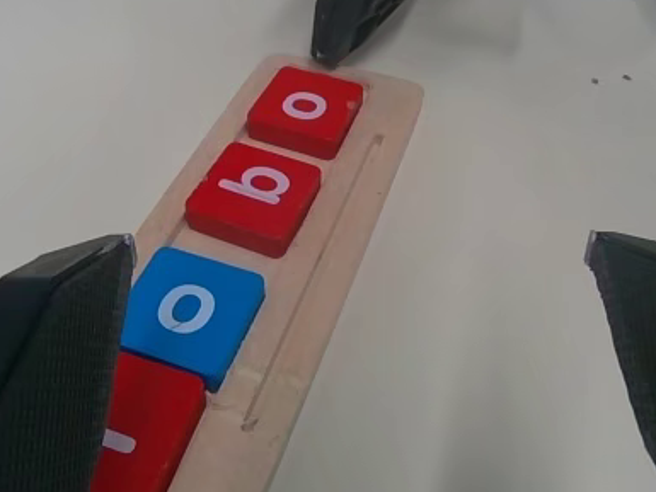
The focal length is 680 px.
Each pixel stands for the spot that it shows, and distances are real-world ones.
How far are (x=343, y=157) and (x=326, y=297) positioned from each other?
54 millimetres

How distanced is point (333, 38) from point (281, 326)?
0.108m

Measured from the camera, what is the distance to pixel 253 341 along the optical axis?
0.553 ft

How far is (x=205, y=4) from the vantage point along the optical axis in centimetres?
27.3

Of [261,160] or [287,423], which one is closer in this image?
[287,423]

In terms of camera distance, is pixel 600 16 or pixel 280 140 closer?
pixel 280 140

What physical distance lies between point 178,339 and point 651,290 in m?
0.104

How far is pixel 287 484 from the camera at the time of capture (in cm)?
14.9

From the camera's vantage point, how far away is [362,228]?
19.6 centimetres

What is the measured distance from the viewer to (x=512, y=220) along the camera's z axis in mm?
200

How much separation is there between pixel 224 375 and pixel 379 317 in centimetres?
4.4

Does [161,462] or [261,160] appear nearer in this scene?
[161,462]

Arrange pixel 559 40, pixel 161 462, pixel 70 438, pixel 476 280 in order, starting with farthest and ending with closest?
pixel 559 40 > pixel 476 280 > pixel 161 462 > pixel 70 438

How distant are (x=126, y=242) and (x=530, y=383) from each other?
10.8 cm

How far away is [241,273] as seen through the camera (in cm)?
17.1

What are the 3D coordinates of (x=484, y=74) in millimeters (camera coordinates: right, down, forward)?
(57, -63, 244)

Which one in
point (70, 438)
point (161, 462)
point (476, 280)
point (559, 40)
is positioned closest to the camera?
point (70, 438)

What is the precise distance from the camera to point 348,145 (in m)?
0.217

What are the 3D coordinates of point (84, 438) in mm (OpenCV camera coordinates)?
(-30, 23, 83)

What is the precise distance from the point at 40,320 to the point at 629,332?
75mm

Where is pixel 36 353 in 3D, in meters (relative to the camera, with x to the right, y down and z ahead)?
(-0.030, 0.011, 0.069)

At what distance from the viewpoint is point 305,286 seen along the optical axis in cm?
18.2

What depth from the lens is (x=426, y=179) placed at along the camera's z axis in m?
0.209
